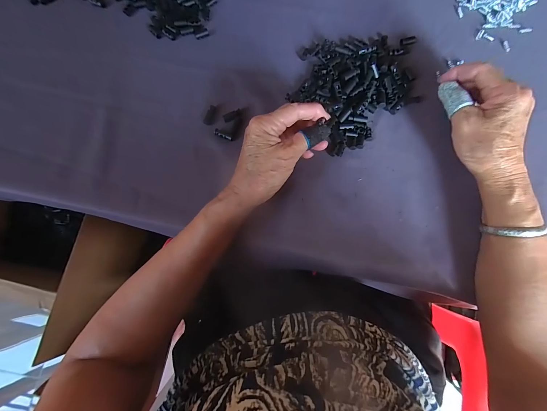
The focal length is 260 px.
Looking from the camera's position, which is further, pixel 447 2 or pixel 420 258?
pixel 447 2

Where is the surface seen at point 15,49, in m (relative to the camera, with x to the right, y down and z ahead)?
(-0.369, -0.223, 0.375)

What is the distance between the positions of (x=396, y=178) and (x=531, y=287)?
0.536ft

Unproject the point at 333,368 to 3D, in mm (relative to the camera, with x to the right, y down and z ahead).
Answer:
(55, 147, 237)

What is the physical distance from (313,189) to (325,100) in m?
0.118

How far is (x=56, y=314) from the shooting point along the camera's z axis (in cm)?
52.2

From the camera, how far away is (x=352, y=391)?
220mm

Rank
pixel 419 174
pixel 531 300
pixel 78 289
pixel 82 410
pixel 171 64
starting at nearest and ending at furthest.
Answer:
pixel 82 410 → pixel 531 300 → pixel 419 174 → pixel 171 64 → pixel 78 289

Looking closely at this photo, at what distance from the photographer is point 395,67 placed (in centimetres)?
33.6

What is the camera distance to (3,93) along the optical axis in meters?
0.359

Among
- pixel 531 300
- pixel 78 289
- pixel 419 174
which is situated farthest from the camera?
pixel 78 289

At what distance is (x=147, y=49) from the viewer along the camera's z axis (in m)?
0.362

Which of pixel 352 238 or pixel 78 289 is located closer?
pixel 352 238

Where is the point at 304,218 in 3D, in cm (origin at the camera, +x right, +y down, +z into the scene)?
(3.7, 1.5, 31.6)

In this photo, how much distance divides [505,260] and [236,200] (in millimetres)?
282

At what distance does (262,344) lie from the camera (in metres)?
0.268

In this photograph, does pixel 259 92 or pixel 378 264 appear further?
pixel 259 92

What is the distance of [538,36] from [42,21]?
2.285ft

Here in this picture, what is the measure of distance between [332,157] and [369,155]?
4.8cm

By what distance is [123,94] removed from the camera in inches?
13.91

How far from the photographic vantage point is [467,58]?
0.354m

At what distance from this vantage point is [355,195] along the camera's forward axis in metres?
0.320

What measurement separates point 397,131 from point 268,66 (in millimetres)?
190
